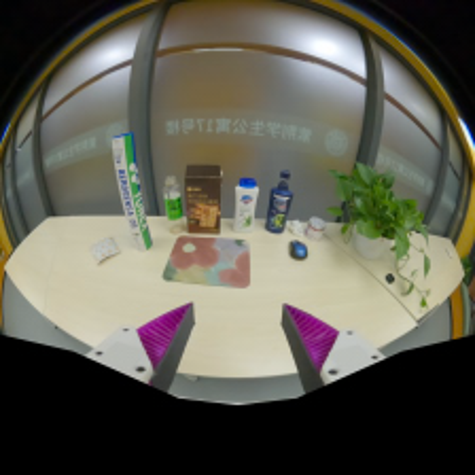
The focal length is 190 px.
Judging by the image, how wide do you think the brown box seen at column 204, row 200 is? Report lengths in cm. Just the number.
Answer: 11.2
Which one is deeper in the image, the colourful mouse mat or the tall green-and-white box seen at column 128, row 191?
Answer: colourful mouse mat
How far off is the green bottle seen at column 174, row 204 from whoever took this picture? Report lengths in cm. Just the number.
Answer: 59.6
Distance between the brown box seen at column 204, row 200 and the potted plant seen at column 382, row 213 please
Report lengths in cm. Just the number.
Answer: 59.5
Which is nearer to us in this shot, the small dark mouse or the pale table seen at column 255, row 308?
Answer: pale table
